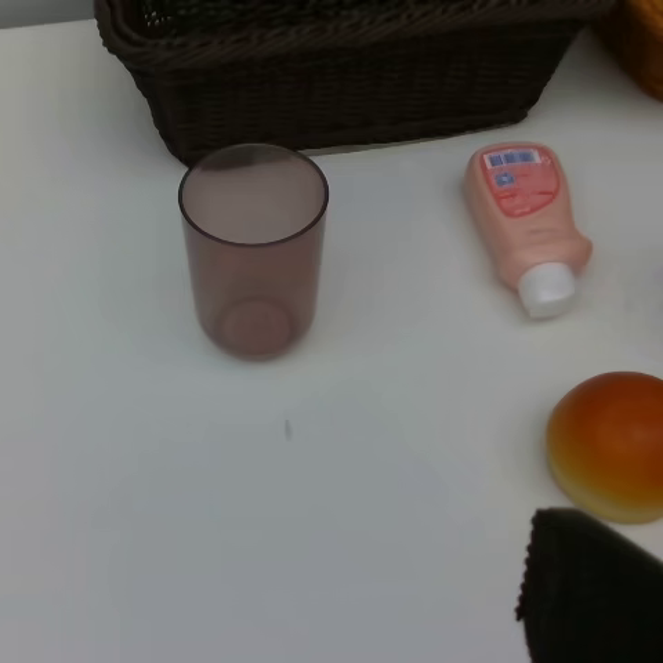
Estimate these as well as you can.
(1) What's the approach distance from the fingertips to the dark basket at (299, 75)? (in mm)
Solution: 385 millimeters forward.
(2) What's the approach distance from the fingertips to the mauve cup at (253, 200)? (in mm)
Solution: 301 millimeters forward.
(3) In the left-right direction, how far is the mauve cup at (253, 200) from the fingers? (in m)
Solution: About 0.011 meters to the right, I think.
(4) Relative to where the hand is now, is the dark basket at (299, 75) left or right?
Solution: Easy: right.
